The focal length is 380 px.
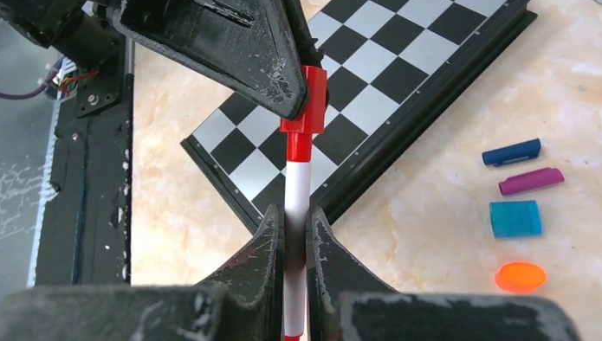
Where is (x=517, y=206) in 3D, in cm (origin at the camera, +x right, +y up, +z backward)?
(15.7, -2.6, -26.6)

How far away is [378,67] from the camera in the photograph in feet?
1.061

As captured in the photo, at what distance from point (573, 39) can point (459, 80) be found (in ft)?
0.356

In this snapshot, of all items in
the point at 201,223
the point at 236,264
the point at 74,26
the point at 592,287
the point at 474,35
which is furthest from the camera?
the point at 74,26

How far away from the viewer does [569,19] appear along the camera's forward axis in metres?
0.320

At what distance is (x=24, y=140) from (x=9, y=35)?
0.915ft

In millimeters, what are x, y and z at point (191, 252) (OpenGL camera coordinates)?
(-104, -78, -361)

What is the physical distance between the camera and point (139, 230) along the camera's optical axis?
1.291 ft

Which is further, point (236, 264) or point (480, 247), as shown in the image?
point (480, 247)

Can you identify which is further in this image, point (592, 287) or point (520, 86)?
point (520, 86)

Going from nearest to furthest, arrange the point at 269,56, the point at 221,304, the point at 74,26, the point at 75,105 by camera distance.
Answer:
the point at 221,304 < the point at 269,56 < the point at 74,26 < the point at 75,105

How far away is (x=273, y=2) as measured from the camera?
0.124 metres

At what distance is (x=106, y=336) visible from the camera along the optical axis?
0.106 feet

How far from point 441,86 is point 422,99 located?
1.9 cm

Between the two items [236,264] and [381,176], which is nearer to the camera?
[236,264]

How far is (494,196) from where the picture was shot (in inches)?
11.23

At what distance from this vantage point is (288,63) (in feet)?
0.405

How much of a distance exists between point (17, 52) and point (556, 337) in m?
0.803

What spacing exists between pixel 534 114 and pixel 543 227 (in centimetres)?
9.4

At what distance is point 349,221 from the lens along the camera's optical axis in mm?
318

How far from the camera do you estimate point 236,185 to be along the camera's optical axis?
0.326 m

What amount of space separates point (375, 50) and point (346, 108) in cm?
6.2

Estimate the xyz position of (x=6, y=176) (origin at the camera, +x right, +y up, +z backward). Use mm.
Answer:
(-390, -9, -499)
